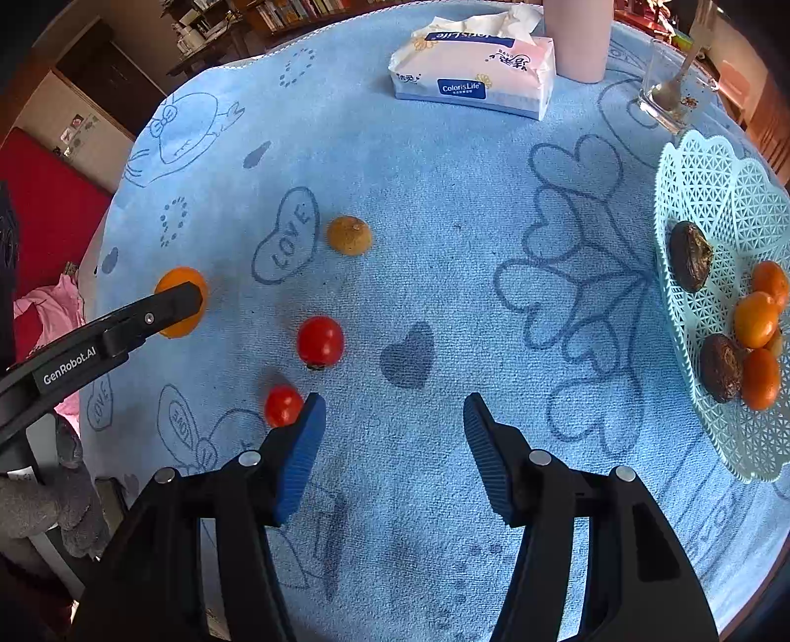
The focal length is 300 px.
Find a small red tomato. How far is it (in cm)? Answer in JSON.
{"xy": [319, 340], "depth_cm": 16.4}
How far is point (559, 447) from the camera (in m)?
0.13
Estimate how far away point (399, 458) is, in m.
0.15
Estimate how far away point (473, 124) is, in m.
0.19
